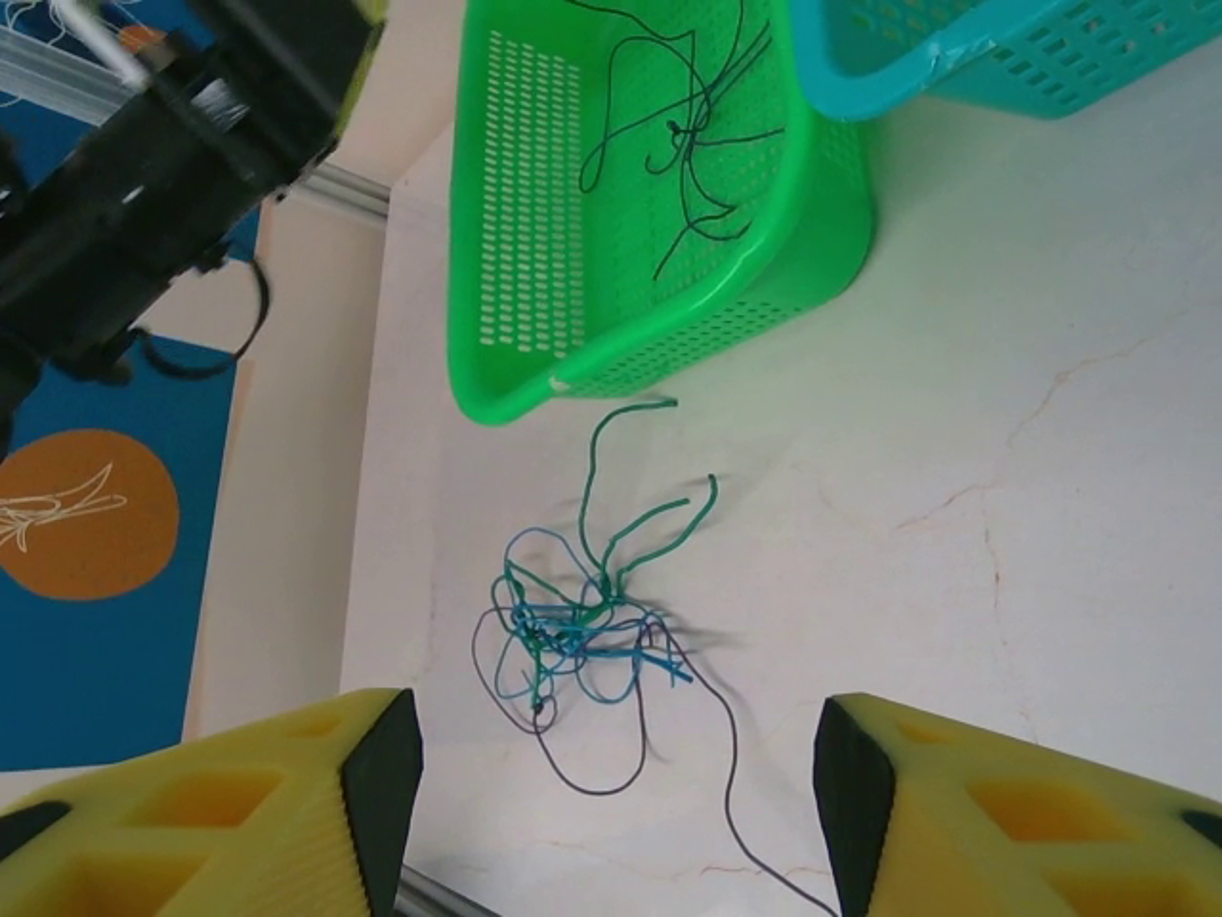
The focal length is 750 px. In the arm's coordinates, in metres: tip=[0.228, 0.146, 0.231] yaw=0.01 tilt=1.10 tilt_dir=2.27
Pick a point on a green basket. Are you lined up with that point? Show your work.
Green basket: at (569, 300)
Spot straight below the gripper: (1176, 705)
Gap right in the image ≈ -0.282 m
Gap up in the image ≈ 0.245 m
Image right, in the arm's axes = (cos(yaw), sin(yaw)) = (cos(0.01), sin(0.01)) = (1.000, 0.010)
Image up, in the arm's axes = (-sin(yaw), cos(yaw)) = (-0.010, 1.000)
Move = gap right * image right + gap up * image up = -0.282 * (1.000, 0.010) + 0.245 * (-0.010, 1.000) = (-0.284, 0.242) m
New position = tip + move = (0.228, 0.146) + (-0.284, 0.242) = (-0.056, 0.388) m
Length of the move = sqrt((-0.284)^2 + 0.242^2) = 0.373 m
Lined up (within 0.02 m)? 0.373 >= 0.02, so no
